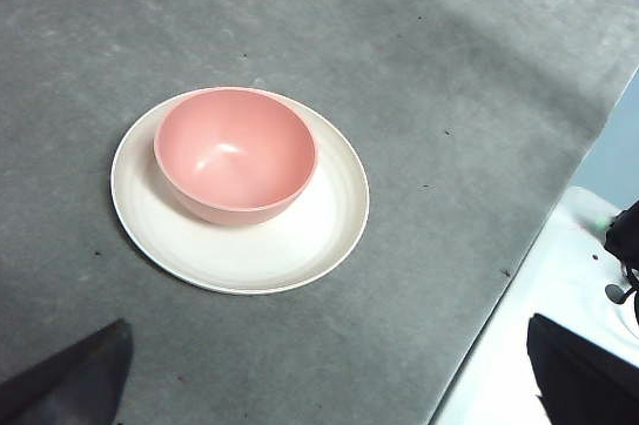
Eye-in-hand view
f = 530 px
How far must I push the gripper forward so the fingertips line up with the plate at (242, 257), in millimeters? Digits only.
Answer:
260
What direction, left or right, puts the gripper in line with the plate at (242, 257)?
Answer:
left
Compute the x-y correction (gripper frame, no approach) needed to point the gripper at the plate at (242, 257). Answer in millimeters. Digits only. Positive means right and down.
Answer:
(-69, 109)
